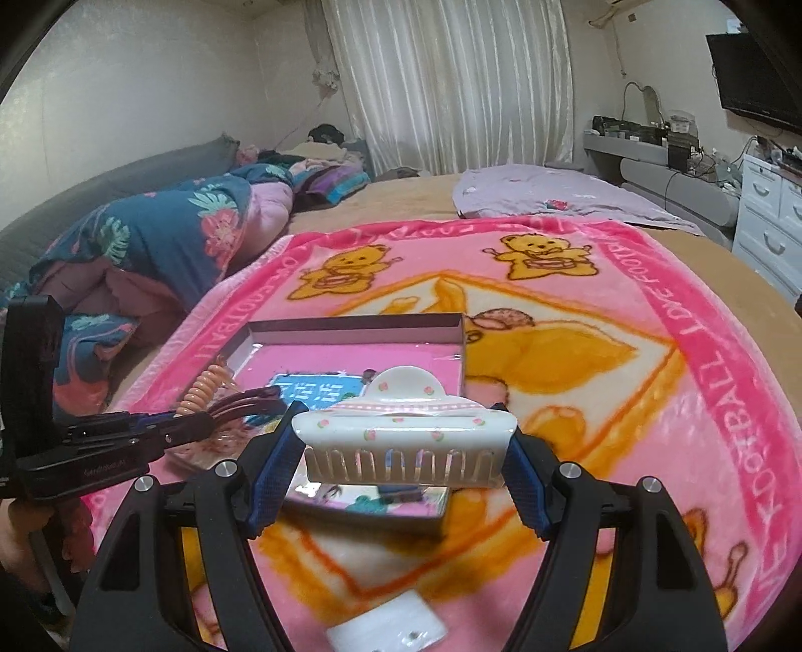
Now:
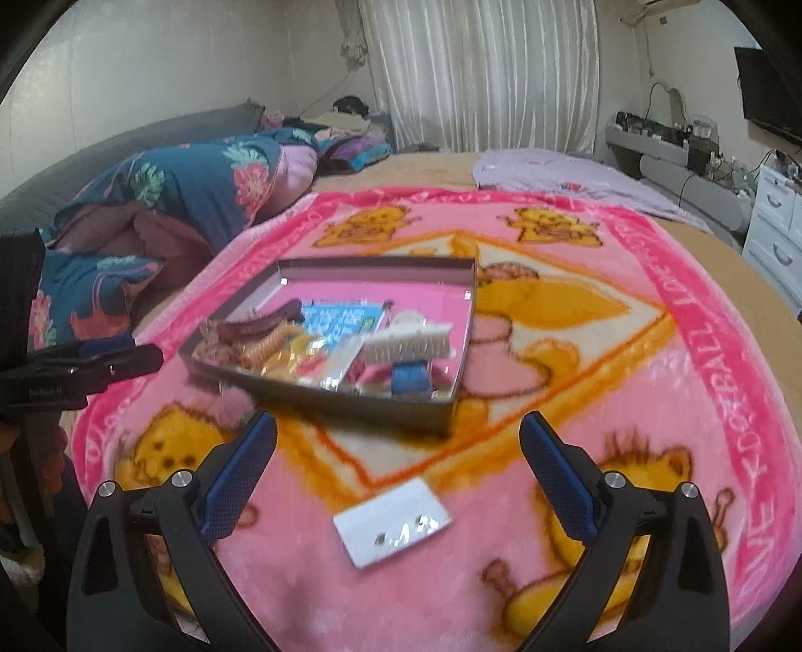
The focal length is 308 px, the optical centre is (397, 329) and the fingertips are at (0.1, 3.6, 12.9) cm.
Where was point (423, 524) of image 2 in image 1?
[418, 638]
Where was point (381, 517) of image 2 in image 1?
[374, 631]
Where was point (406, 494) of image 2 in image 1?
[399, 608]
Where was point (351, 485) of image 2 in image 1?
[340, 595]
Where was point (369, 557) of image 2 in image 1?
out of view
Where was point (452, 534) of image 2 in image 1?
[449, 647]
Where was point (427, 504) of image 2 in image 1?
[421, 617]
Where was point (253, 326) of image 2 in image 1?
[228, 406]
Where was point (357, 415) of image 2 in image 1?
[342, 520]
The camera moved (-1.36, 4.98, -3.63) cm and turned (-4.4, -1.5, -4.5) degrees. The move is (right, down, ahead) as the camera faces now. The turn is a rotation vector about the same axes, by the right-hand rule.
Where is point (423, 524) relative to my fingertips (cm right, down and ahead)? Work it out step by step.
Same point in image 1: (418, 638)
Lens distortion: too large to triangulate
Depth ≈ 15.3 cm
Right of the camera ≈ 1.5 cm
Down from the camera ≈ 11.4 cm
Offset = (right, down, depth) - fingertips = (1.5, 11.4, 15.3) - (0.1, 3.6, 12.9) = (1.4, 7.8, 2.4) cm
If I closed now, would that point be between the fingertips? no
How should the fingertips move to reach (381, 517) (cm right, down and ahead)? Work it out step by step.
Same point in image 1: (374, 631)
Lens distortion: too large to triangulate
Depth ≈ 16.0 cm
Right of the camera ≈ -1.0 cm
Down from the camera ≈ 11.2 cm
Offset = (right, down, depth) - fingertips = (-1.0, 11.2, 16.0) - (0.1, 3.6, 12.9) = (-1.1, 7.6, 3.1) cm
If I closed now, would that point be between the fingertips? no
